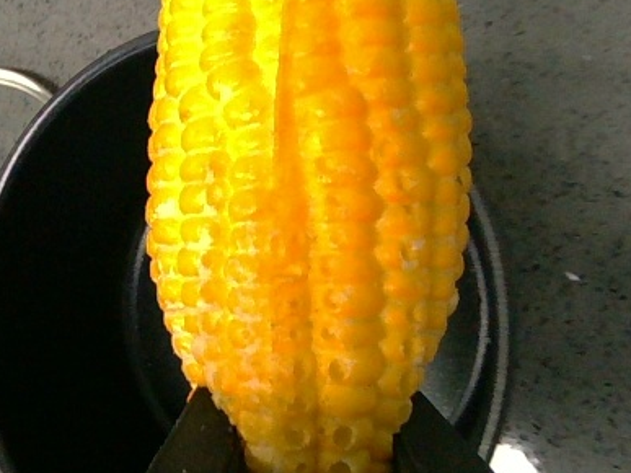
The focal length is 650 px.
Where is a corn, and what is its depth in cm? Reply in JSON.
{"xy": [308, 183], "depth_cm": 7.6}
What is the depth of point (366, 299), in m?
0.075
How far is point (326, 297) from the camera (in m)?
0.076
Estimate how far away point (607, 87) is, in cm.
21.5
